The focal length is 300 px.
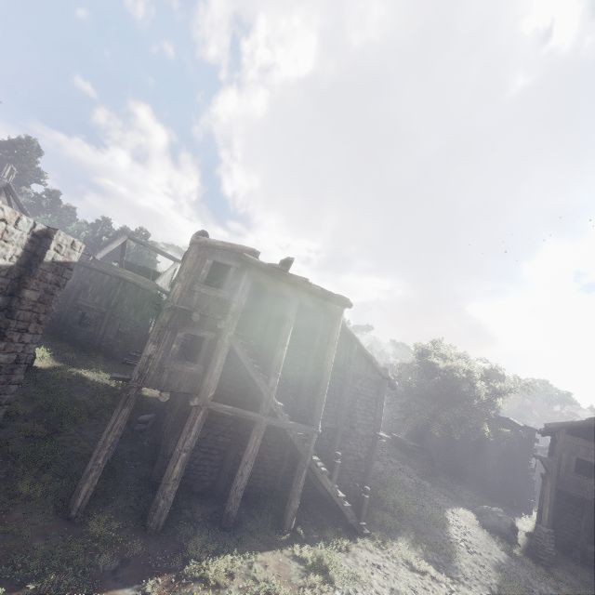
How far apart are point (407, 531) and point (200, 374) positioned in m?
12.4

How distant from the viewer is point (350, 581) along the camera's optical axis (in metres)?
9.61

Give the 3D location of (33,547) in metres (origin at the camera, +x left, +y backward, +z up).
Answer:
(6.57, -7.41, -6.22)

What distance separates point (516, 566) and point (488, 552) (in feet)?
3.86

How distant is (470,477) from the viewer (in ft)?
89.9

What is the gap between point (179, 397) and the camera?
44.5 ft

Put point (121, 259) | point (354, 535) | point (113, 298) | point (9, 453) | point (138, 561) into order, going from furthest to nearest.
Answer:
point (121, 259) > point (113, 298) > point (354, 535) > point (9, 453) > point (138, 561)

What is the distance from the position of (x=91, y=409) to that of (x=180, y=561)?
31.4ft

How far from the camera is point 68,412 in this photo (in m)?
13.5

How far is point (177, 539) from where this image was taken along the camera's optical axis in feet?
30.5

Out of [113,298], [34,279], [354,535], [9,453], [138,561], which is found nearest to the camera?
[138,561]

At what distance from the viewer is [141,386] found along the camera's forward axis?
9.52m

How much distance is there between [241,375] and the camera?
13.1 metres

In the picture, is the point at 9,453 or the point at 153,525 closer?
the point at 153,525

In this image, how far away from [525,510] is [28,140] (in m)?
79.4

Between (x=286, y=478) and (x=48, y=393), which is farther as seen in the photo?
(x=48, y=393)

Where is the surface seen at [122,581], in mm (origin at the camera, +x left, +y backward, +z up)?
(4400, -7469, -7130)

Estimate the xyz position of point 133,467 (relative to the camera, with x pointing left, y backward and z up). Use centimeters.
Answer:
(660, -1196, -682)

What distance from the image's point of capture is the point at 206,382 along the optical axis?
10430 millimetres

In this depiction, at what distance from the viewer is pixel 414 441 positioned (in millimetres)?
33469

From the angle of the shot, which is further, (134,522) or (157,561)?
(134,522)

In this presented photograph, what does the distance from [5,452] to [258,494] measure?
30.8ft

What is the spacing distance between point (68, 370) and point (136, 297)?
6.70 meters
